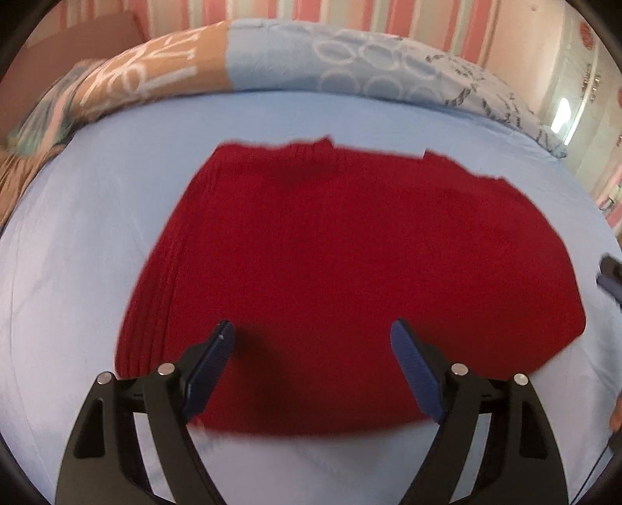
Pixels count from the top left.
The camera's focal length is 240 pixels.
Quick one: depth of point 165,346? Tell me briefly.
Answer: The range from the camera to point 165,346 is 11.3 cm.
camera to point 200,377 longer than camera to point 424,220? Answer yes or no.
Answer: No
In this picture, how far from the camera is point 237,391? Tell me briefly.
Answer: Point 237,391 lies at roughly 11.0 cm from the camera.
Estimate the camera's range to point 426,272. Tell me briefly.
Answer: Along the camera's viewing axis, point 426,272 is 14.9 cm out.
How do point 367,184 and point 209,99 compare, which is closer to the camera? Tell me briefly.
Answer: In the comparison between point 367,184 and point 209,99, the closer to the camera is point 367,184.
